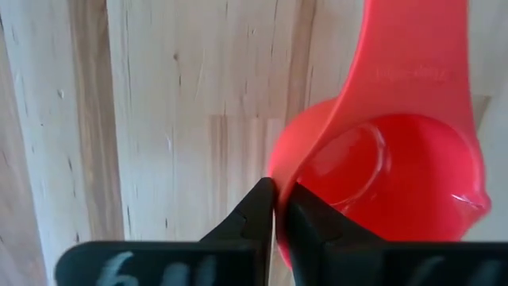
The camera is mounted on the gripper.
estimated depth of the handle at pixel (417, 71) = 7.7 centimetres.
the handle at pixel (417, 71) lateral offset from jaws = Right: 3.9 centimetres.
